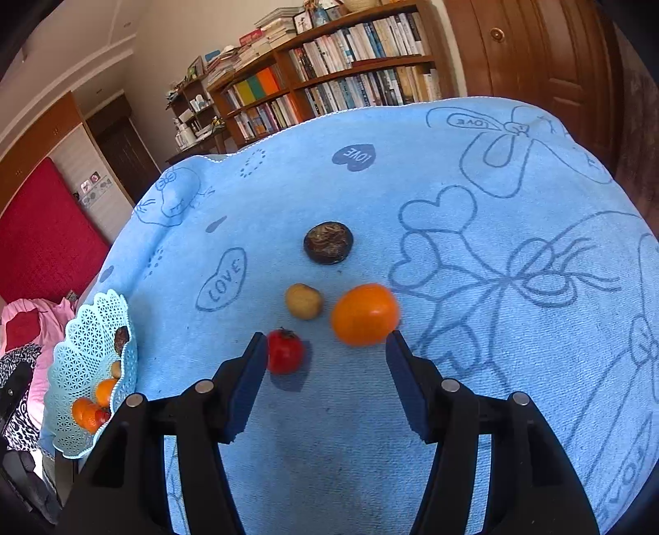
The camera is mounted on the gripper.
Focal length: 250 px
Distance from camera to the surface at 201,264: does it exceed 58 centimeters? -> No.
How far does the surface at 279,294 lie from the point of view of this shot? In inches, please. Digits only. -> 8.3
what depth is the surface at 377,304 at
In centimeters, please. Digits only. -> 13.9
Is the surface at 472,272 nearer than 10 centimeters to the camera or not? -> No.
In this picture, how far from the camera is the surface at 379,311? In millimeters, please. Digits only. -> 138
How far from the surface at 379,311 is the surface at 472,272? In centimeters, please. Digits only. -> 7.9
